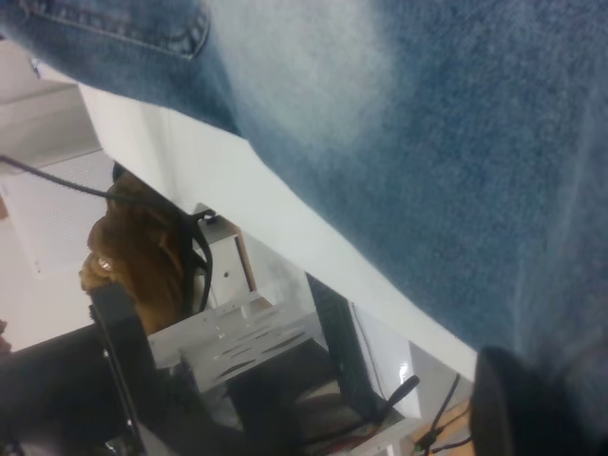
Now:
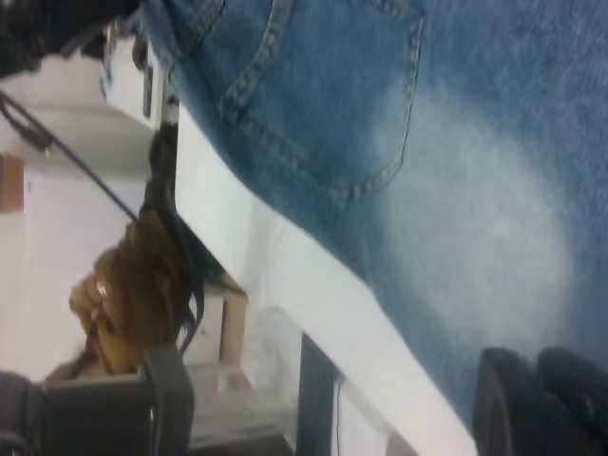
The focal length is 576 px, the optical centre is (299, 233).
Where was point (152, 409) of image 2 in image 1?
[104, 345]
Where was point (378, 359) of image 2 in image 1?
[278, 211]
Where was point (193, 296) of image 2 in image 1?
[195, 242]
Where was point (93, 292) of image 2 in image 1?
[98, 269]
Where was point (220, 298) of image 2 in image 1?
[230, 238]
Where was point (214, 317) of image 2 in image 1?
[230, 257]
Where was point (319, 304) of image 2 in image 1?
[222, 181]
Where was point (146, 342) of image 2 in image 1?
[165, 298]
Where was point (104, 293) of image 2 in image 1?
[107, 266]
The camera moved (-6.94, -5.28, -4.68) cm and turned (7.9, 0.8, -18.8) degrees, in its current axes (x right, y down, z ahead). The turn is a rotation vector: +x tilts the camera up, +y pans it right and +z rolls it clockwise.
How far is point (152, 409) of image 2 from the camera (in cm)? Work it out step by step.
In image 1: (104, 345)
Lens distortion: small
Corrected for the turn = (104, 345) rotated by (-7.9, -0.8, 18.8) degrees = (49, 356)
Shift in x = 49 - 152 = -103 px
Pixels from centre = 49 - 299 = -250 px
Depth = (focal length * move right - pixels from centre * move ahead) / shift = (576 * (-6.94) - (-250) * (-4.68)) / (-103) = (-3997.44 - 1170) / (-103) = -5167.44 / (-103) = 50.2 cm
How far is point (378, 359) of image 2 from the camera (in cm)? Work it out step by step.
In image 1: (278, 211)
Lens distortion: small
Corrected for the turn = (278, 211) rotated by (-7.9, -0.8, 18.8) degrees = (265, 282)
Shift in x = 265 - 378 = -113 px
Pixels from centre = 265 - 299 = -34 px
Depth = (focal length * move right - pixels from centre * move ahead) / shift = (576 * (-6.94) - (-34) * (-4.68)) / (-113) = (-3997.44 - 159.12) / (-113) = -4156.56 / (-113) = 36.8 cm
